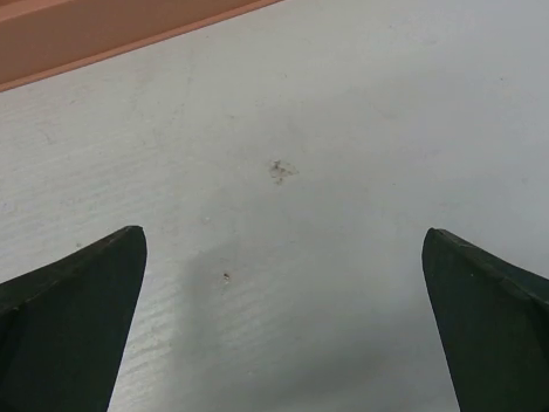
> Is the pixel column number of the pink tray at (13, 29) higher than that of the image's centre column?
no
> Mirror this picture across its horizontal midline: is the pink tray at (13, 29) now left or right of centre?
left
